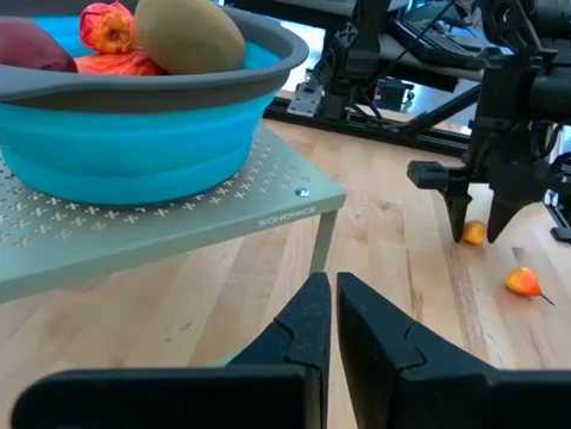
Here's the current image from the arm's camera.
The spot at (330, 135) has a depth from the camera of 702 millimeters.
Seen from the camera, the spot at (374, 342) lies at a depth of 70 millimeters.
The range from the camera to the spot at (10, 106) is 140 millimeters.
